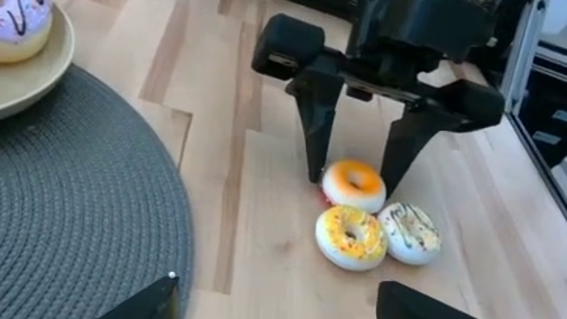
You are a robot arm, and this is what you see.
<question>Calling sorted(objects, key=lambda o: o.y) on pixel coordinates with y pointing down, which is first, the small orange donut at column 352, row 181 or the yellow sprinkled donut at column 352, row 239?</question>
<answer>The small orange donut</answer>
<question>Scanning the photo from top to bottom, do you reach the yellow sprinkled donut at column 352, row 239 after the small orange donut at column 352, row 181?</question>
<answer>Yes</answer>
